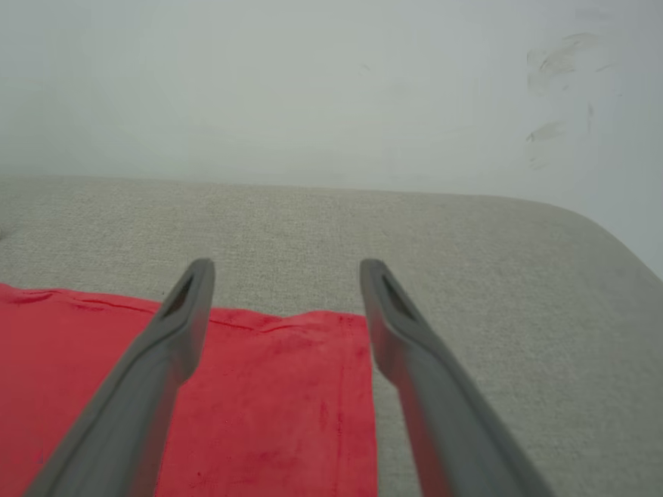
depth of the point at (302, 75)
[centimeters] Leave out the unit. 47.1
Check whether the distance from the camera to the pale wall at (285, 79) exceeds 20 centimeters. Yes.
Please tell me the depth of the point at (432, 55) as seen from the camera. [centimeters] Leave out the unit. 46.5
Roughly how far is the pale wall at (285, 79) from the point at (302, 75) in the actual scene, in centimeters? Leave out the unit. 2.3
